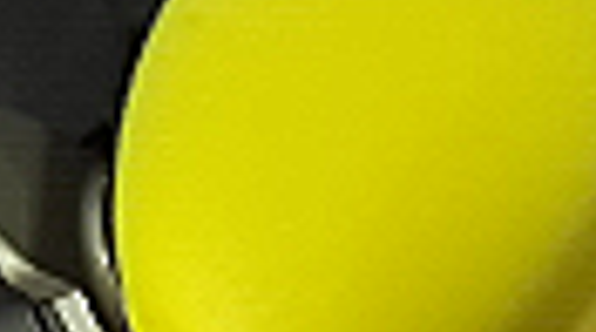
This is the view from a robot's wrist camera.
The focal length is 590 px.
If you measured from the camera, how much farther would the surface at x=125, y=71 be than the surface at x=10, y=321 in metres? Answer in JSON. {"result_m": 0.094}
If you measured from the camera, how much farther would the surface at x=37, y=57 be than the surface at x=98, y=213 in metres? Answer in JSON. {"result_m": 0.120}
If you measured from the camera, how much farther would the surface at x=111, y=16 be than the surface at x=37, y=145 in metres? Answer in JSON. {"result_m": 0.090}
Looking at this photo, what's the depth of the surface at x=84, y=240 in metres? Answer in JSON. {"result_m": 0.239}
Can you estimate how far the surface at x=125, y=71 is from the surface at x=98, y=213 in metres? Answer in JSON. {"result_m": 0.117}
